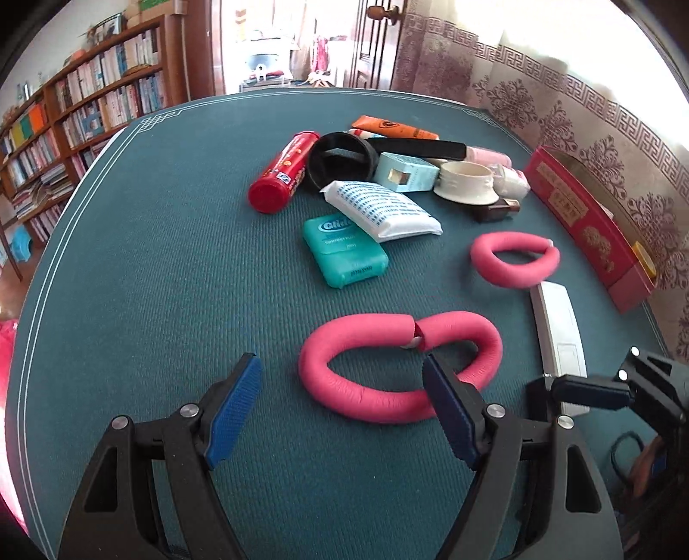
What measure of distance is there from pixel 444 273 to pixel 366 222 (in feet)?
0.22

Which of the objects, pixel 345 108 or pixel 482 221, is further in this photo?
pixel 345 108

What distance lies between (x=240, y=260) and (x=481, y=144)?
0.39 metres

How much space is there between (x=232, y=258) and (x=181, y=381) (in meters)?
0.08

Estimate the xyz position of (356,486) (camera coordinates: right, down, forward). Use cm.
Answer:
(0.7, 9.0, 9.5)

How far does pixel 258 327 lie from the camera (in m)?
0.14

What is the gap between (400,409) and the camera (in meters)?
0.11

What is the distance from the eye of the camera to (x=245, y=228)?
17.4 centimetres

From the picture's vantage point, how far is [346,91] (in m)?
0.39

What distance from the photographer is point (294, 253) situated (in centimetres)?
16.6

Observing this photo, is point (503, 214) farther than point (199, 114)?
No

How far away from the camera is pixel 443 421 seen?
0.09 metres

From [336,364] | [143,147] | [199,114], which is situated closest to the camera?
[336,364]

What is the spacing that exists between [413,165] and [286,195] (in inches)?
3.79

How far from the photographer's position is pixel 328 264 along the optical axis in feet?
0.48

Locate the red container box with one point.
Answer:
(590, 224)

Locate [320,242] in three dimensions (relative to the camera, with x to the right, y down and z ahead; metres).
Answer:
(-0.012, -0.027, 0.154)

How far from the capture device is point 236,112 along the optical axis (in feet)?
0.99
